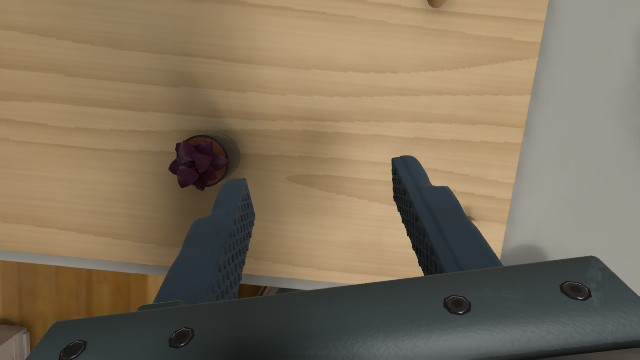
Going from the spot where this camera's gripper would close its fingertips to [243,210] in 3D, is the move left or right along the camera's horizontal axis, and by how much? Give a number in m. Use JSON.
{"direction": "left", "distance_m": 0.030}

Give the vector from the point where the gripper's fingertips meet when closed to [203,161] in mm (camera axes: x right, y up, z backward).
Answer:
(-79, 16, -94)

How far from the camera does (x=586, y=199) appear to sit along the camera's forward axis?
0.340 meters

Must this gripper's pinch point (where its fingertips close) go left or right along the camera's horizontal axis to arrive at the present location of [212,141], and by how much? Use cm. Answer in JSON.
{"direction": "left", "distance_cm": 7.6}

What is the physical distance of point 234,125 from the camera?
32.5 cm

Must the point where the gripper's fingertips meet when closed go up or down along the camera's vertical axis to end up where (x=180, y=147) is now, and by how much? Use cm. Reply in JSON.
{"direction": "up", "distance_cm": 2.5}

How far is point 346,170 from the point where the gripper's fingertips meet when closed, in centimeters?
16.8

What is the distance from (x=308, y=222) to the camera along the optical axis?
33.8 centimetres

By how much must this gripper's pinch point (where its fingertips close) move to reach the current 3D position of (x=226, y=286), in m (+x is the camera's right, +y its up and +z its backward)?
(-0.029, -0.029, 0.048)

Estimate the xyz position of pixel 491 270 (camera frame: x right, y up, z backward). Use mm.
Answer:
(33, -18, -74)

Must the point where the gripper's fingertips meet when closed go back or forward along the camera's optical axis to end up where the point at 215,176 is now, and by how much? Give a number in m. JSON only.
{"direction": "forward", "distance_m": 0.102}

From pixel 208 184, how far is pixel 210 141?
0.119ft

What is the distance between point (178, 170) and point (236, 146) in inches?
2.54

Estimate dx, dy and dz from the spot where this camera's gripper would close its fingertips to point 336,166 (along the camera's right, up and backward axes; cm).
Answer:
(1.4, 1.5, -16.6)

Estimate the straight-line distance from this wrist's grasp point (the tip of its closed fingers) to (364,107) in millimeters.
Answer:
173

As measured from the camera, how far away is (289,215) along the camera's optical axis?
33.8cm

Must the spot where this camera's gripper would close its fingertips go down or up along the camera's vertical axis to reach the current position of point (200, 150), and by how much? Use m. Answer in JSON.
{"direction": "up", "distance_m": 0.024}

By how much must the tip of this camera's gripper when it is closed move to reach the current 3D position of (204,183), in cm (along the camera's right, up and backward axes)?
(-8.4, 0.1, -11.1)

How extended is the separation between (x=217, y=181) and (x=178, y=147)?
3.7 cm

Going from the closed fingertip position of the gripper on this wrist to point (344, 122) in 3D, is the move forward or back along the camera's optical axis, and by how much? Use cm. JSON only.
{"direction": "forward", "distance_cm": 15.9}
